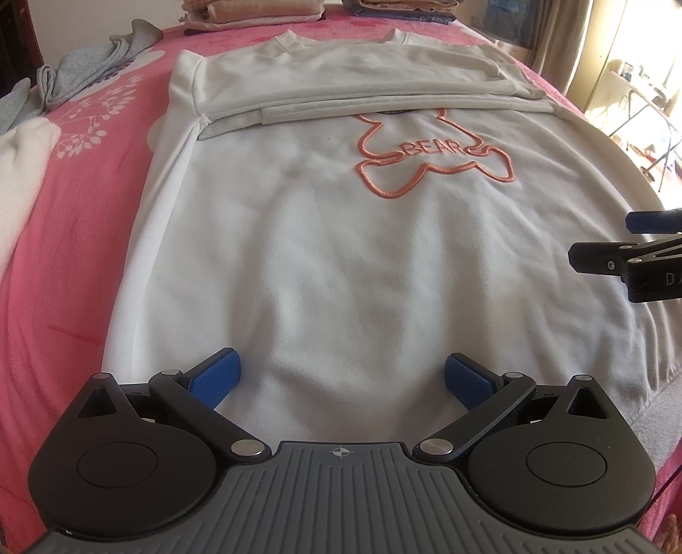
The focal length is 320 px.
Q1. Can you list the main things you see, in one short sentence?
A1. I see a white sweatshirt laid on a pink-covered bed, stacks of folded clothes, some grey clothing, a curtain, and gripper fingers with blue pads.

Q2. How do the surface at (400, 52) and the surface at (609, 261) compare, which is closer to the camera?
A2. the surface at (609, 261)

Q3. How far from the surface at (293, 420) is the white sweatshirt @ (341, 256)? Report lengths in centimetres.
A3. approx. 9.0 centimeters

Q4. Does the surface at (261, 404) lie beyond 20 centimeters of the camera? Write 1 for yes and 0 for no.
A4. 0

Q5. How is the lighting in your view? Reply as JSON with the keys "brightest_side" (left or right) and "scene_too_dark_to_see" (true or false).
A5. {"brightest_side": "right", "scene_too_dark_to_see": false}

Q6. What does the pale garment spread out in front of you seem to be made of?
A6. Soft fabric, like sweatshirt material

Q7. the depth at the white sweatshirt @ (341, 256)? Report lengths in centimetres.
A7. approx. 17.6 centimeters

